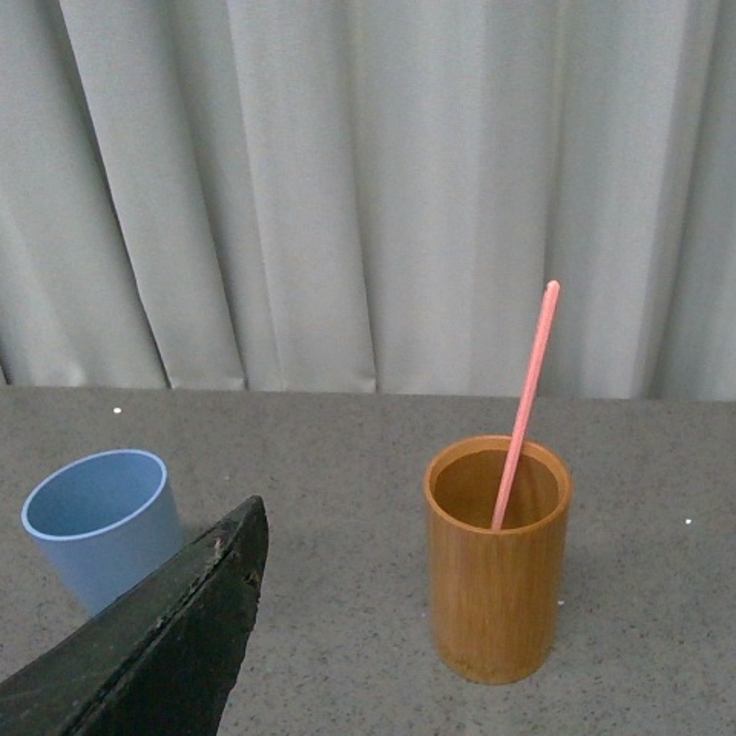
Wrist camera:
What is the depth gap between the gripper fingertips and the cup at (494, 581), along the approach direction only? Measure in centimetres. 14.9 cm
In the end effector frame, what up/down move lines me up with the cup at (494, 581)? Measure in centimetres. 18.6 cm down
